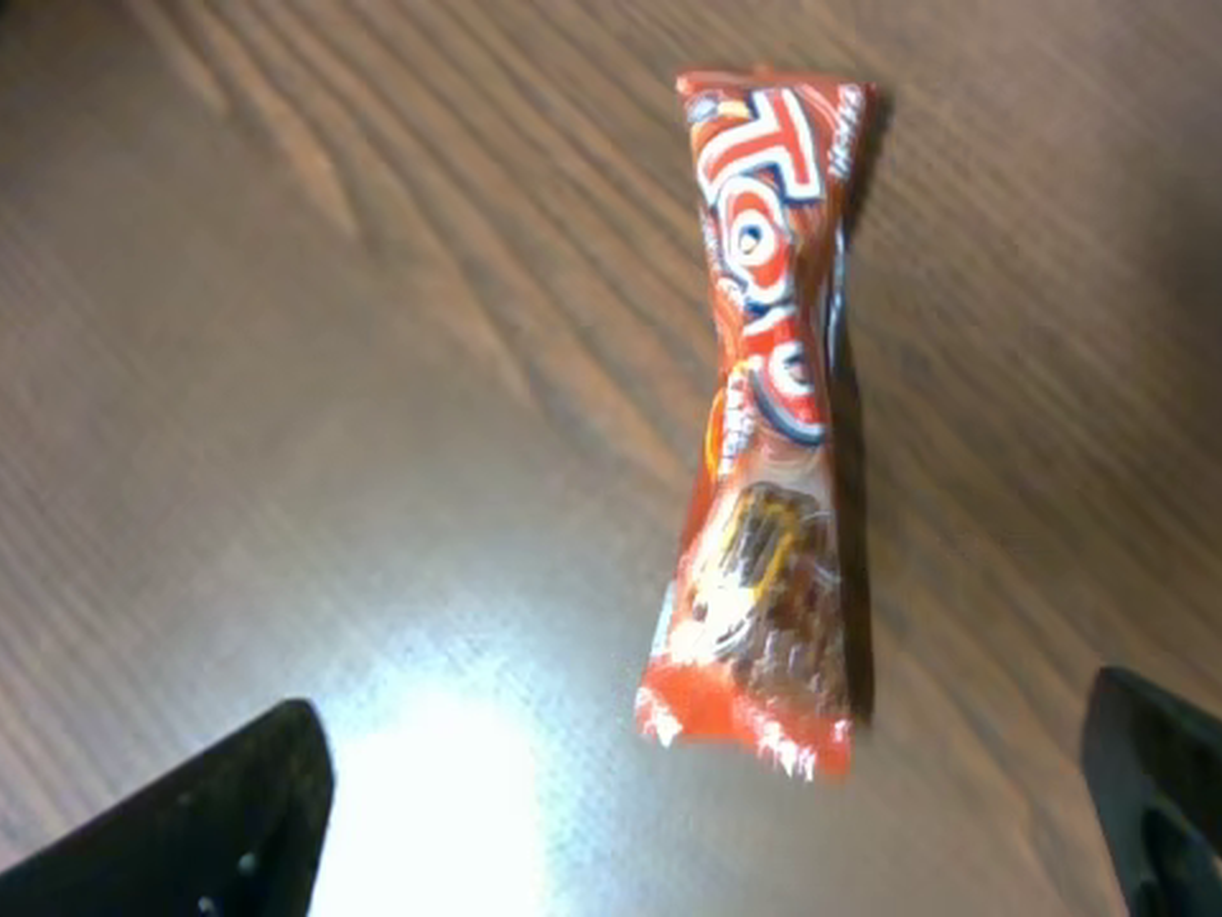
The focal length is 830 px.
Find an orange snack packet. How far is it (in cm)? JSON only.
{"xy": [747, 663], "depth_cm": 19.5}
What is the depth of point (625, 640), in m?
0.220
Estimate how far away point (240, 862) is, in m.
0.078
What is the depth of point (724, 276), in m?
0.204
